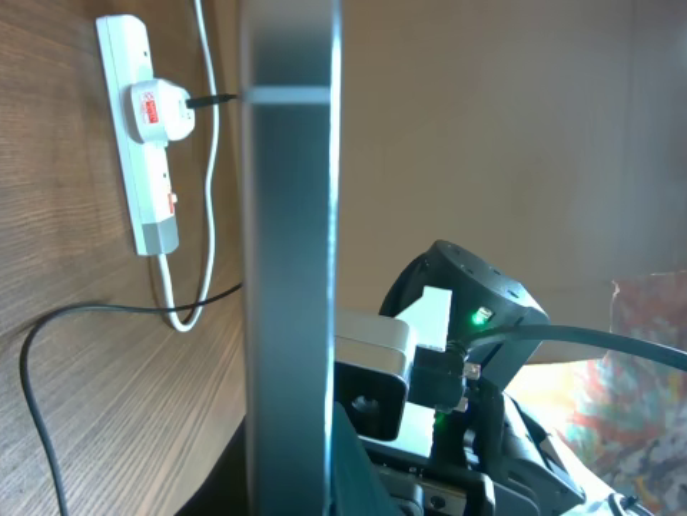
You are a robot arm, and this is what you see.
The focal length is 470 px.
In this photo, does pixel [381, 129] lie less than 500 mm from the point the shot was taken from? No
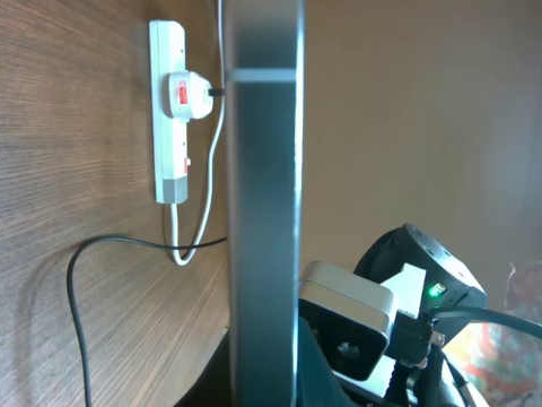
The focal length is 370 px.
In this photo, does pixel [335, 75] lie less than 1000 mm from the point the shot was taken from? Yes
